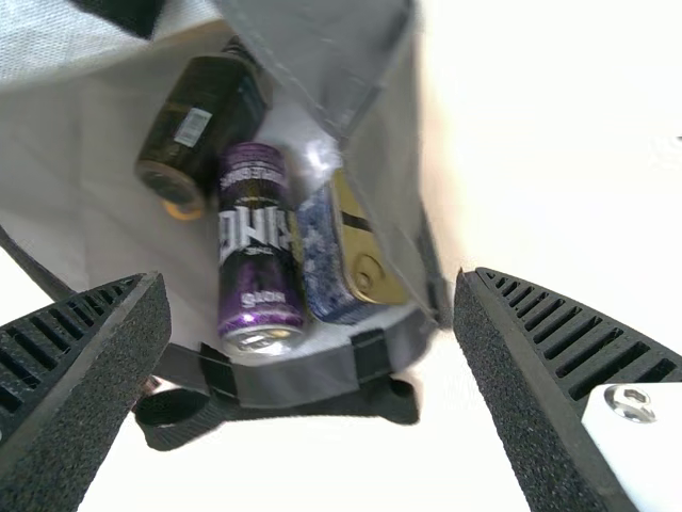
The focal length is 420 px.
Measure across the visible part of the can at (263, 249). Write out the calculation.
Physical size ≈ 4.8 cm
Edge pixels: (220, 249), (292, 249)
Size in pixels = 292 − 220 = 72 px
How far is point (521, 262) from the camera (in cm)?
30.7
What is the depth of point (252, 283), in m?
0.256
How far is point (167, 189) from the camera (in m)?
0.334
